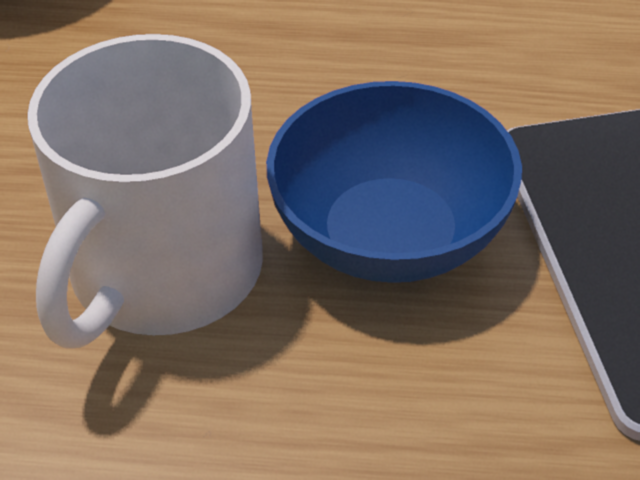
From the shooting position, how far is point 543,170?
48.6 cm

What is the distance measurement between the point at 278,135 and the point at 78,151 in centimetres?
7.8

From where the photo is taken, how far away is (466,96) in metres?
0.53

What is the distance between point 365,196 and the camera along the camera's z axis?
483 millimetres

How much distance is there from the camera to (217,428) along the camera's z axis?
41.3 centimetres

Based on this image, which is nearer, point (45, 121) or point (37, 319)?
point (45, 121)

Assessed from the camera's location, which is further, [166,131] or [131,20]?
[131,20]

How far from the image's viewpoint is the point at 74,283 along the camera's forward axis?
0.45 metres

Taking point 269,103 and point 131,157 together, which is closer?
point 131,157

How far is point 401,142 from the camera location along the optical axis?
1.606 feet

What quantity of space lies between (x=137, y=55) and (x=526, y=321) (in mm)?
177

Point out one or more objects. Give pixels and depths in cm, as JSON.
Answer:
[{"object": "bowl", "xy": [393, 179], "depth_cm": 49.0}]

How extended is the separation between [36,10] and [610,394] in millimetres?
340

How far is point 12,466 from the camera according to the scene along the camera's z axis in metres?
0.40

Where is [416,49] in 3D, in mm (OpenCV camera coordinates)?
(46, -90, 554)

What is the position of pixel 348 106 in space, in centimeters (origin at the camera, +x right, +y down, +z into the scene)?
(1.2, -5.5, 48.1)

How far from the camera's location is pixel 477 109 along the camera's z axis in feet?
1.54

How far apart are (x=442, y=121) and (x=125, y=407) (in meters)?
0.17
